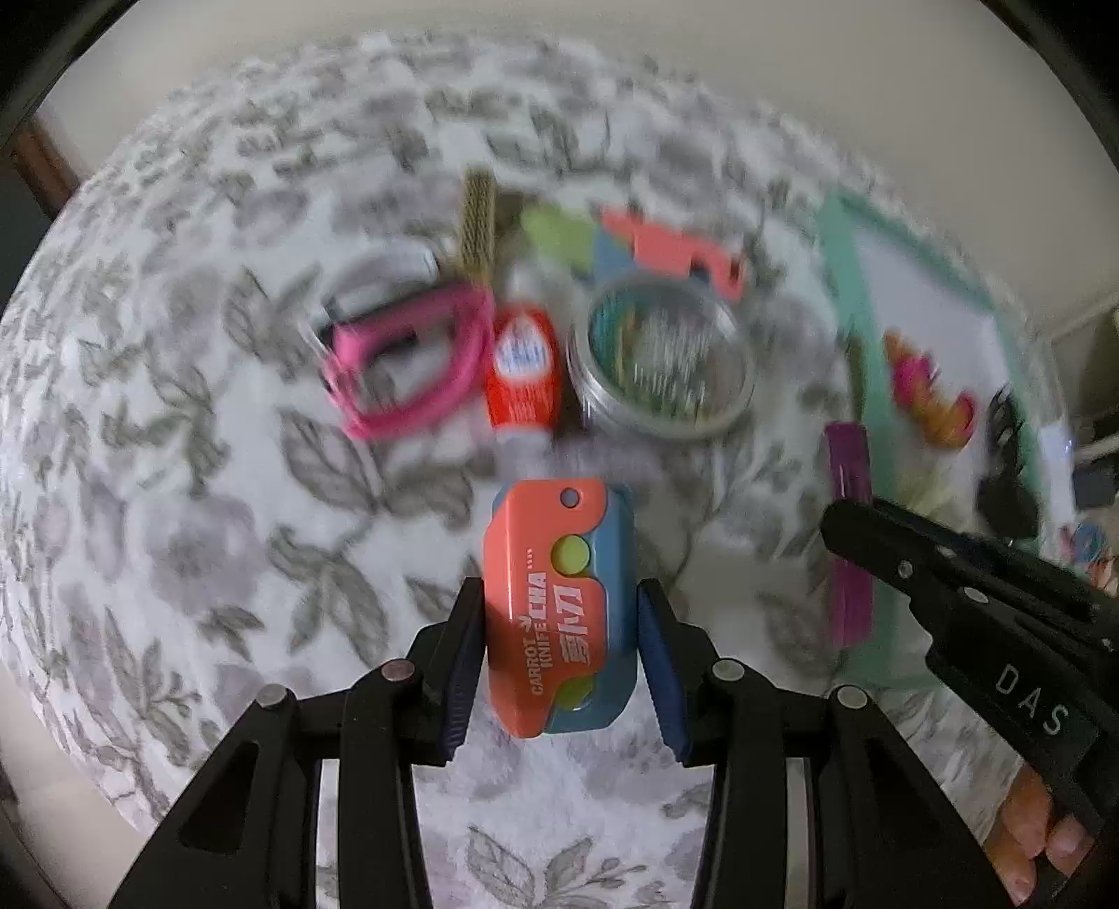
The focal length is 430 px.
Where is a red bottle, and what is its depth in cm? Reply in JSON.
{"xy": [525, 378], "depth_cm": 14.7}
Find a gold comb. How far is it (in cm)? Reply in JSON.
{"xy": [478, 217], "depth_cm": 16.0}
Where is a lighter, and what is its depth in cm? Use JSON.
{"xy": [851, 605], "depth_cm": 12.1}
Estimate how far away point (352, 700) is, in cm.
6.7
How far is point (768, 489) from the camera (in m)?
0.17
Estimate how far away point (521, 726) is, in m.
0.10
